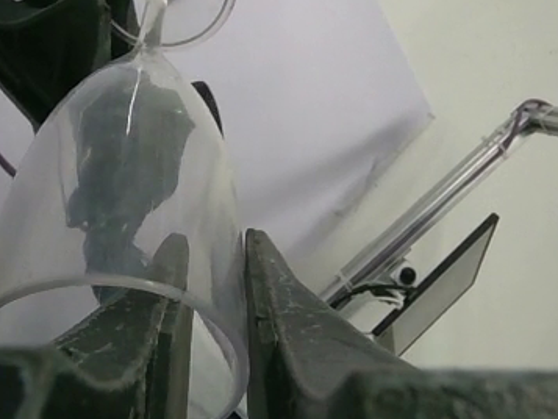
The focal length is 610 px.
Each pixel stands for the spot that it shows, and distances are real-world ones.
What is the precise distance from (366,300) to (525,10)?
1.951ft

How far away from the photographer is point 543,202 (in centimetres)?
115.9

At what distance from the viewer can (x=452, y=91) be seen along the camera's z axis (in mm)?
1041

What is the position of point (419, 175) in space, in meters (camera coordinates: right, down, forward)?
(0.237, -0.058, 1.062)

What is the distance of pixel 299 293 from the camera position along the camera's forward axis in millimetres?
113

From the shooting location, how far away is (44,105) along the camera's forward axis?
0.314m

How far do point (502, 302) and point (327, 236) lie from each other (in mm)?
419

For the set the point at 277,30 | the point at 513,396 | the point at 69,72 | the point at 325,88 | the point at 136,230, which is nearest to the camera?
the point at 513,396

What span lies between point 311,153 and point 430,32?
0.282 meters

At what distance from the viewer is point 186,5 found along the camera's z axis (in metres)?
0.271

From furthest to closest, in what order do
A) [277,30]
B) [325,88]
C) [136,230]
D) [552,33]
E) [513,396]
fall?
1. [552,33]
2. [325,88]
3. [277,30]
4. [136,230]
5. [513,396]

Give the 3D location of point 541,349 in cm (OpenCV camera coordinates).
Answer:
(52.2, 27.8, 129.0)

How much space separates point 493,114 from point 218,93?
54.2cm

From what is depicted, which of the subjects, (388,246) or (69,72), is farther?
(388,246)

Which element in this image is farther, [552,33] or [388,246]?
[552,33]

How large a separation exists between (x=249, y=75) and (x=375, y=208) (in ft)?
1.089

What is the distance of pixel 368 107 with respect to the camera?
0.955 metres

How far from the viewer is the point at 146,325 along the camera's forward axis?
95 mm

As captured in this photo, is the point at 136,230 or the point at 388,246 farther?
the point at 388,246

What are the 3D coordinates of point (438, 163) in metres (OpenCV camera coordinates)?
(0.272, -0.081, 1.076)

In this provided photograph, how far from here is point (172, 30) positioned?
27.2 cm

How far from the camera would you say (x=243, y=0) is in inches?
31.20

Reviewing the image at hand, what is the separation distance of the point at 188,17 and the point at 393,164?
30.67 inches
